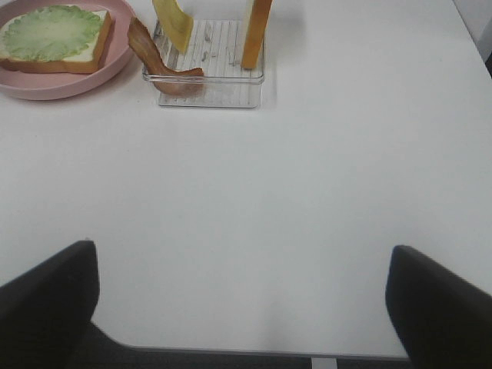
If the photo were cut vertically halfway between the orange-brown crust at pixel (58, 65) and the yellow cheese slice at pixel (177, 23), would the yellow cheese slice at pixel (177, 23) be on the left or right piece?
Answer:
Right.
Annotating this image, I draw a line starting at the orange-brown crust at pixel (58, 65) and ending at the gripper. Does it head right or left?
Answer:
Right.
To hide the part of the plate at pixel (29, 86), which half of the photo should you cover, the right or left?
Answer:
Left.
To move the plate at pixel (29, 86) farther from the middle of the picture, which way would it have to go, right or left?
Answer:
Left.
